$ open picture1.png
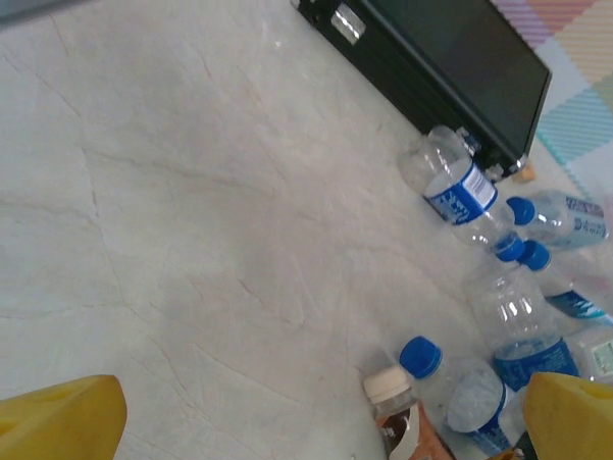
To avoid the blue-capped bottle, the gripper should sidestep left.
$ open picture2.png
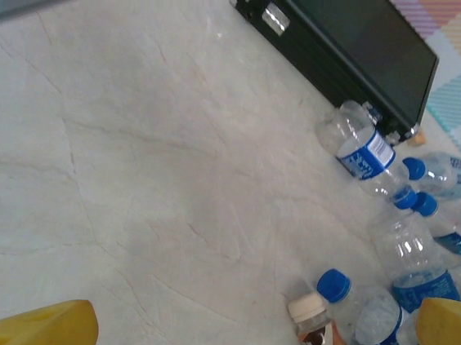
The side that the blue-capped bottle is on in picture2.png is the right.
